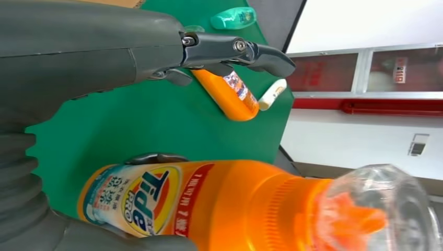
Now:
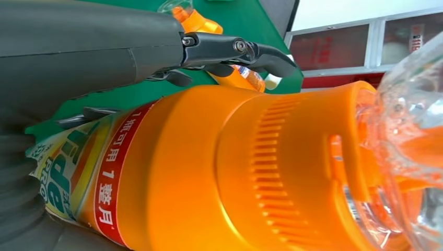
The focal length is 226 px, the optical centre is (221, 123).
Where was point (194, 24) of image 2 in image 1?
hidden
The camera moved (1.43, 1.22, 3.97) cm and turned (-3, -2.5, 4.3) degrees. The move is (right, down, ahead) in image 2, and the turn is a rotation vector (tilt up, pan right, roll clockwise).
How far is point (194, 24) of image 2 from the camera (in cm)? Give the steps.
In image 1: hidden, so can't triangulate
Estimated depth ~ 39.6 cm
